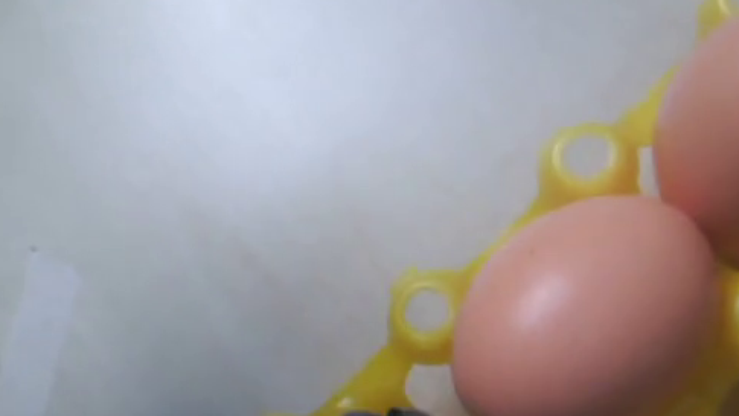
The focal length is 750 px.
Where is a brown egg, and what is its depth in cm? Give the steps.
Pixel: (584, 323)
Edges: (454, 382), (712, 258)
Size in the image = sqrt((712 - 454)**2 + (382 - 258)**2) = 286 px
Physical size ~ 5.4 cm
Distance from the camera = focal length * physical size / size in the image = 750 * 5.4 / 286 = 14.2 cm
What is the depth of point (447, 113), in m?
0.22
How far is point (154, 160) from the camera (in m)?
0.24
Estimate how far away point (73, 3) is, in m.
0.26
